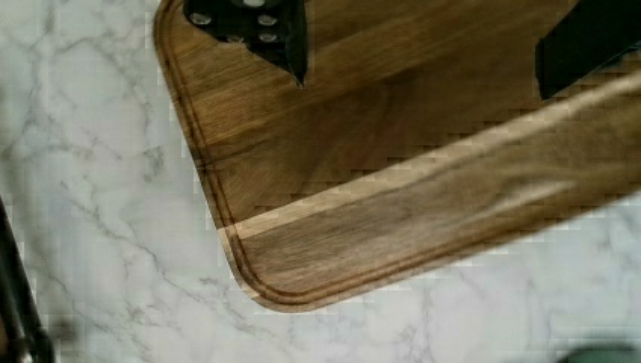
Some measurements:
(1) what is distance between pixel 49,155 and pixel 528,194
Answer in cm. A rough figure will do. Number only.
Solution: 42
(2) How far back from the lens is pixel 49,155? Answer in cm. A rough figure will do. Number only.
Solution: 43
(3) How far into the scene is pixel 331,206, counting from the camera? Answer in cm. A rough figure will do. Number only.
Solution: 39
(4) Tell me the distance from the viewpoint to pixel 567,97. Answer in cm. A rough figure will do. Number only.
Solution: 38
